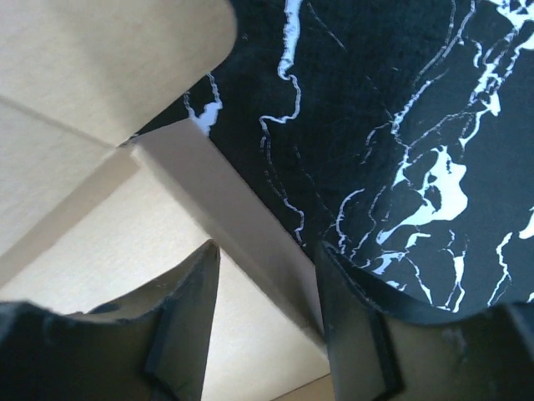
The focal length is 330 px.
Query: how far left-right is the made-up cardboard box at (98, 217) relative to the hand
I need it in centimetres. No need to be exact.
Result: Left by 9 cm
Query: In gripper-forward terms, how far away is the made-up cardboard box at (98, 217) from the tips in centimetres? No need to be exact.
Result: Approximately 3 cm
